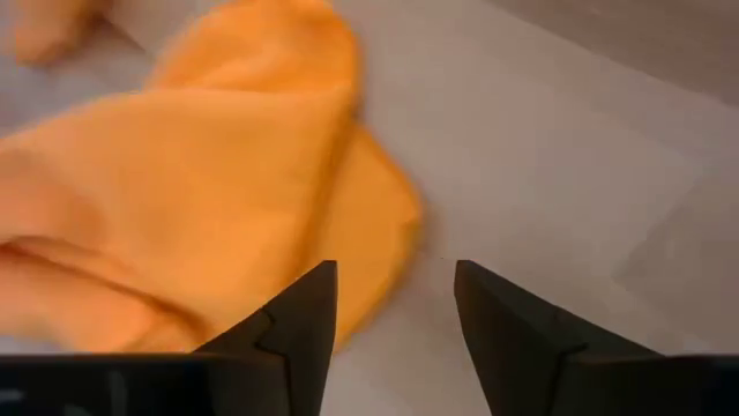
depth reading for the spot at [170, 200]: 191 millimetres
the spot at [433, 327] camera depth: 150 millimetres
the spot at [176, 191] depth from viewpoint: 190 millimetres
lens-to-spot at [635, 236] distance: 128 millimetres
true distance the spot at [718, 344] to the spot at [176, 191]: 227 millimetres
